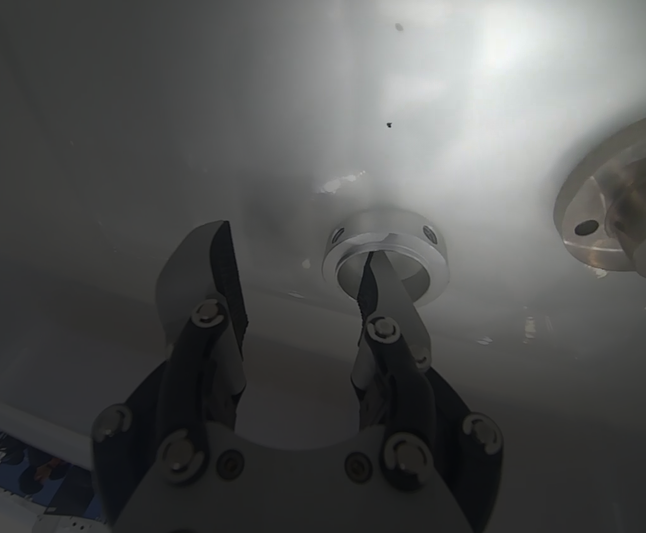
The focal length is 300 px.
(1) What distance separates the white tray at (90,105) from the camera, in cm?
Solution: Around 10.2 cm.
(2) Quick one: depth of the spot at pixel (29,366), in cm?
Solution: About 12.6 cm from the camera.
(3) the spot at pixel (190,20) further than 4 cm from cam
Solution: yes
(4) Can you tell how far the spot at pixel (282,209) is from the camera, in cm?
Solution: The camera is 12.4 cm from the spot at pixel (282,209).
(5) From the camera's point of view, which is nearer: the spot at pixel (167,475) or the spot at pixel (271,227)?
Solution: The spot at pixel (167,475) is closest.
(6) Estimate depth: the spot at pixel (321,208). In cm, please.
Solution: Depth: 12.1 cm.
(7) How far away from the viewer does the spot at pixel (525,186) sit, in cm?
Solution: The spot at pixel (525,186) sits about 10.0 cm away.
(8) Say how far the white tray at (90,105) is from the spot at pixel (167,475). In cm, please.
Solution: Looks like 12.6 cm.
